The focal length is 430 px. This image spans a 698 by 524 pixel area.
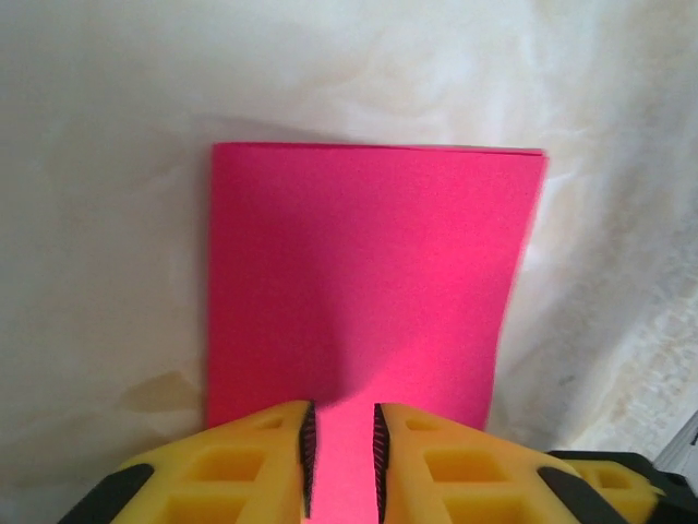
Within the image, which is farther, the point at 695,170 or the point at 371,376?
the point at 695,170

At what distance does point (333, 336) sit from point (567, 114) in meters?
0.090

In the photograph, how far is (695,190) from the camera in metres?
0.212

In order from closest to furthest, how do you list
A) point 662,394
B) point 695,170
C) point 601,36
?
point 601,36, point 695,170, point 662,394

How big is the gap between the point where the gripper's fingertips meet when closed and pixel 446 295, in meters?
0.040

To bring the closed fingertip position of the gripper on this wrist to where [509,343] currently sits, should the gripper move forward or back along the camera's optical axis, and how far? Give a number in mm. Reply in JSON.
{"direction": "forward", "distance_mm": 49}

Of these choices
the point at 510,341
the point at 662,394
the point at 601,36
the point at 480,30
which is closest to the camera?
the point at 480,30

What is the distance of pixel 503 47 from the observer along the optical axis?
3.63 inches

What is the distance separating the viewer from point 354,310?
90 mm

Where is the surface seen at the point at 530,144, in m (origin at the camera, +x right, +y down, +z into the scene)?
(0.049, -0.031, 0.111)

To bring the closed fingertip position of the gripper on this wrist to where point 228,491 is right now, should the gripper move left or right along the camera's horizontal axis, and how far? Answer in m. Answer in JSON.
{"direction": "left", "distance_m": 0.016}

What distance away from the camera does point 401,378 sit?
4.26 inches

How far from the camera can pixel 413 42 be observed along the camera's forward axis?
7.7 centimetres

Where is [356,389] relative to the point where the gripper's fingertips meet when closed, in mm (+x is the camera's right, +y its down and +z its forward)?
(2, -6, 5)

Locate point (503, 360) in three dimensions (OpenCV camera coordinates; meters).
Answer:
(0.054, 0.032, 0.144)

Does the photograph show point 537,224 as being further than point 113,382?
Yes

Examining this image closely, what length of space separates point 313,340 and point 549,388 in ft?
0.448

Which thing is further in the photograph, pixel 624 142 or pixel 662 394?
pixel 662 394

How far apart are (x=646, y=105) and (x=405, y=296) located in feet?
0.389

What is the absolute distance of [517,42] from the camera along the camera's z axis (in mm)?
95

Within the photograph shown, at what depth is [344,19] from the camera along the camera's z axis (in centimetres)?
6.8

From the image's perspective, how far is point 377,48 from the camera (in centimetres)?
7.3

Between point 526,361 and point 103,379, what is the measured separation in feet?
0.457

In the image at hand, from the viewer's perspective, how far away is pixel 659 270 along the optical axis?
8.63 inches

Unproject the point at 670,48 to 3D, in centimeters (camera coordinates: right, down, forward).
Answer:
(11.0, -7.2, 14.2)

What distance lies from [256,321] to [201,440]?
0.022 metres

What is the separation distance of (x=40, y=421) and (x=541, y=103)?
0.401 ft
